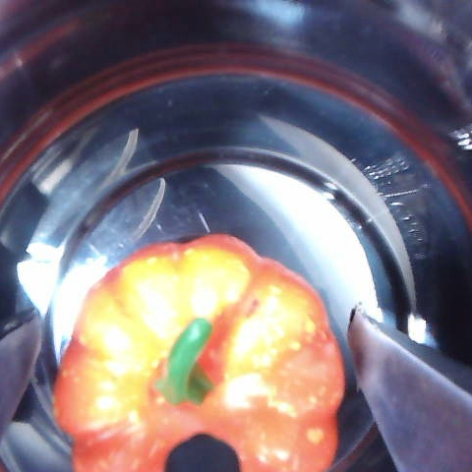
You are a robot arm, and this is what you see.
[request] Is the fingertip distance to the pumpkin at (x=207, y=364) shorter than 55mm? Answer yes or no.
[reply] yes
